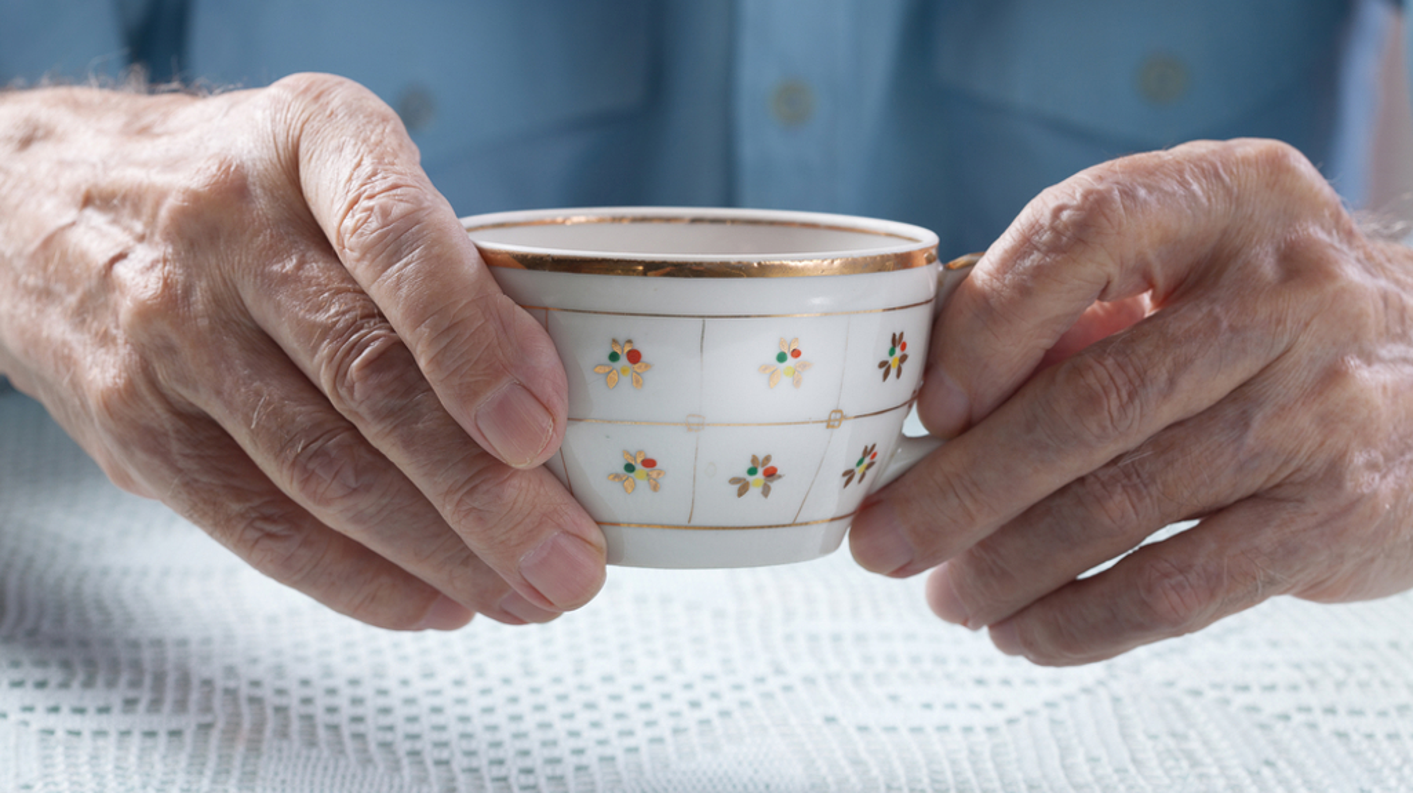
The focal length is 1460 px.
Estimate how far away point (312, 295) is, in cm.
27.2
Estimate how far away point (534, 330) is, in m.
0.25
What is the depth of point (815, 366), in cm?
26.0
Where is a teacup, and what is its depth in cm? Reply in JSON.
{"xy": [725, 370], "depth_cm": 25.5}
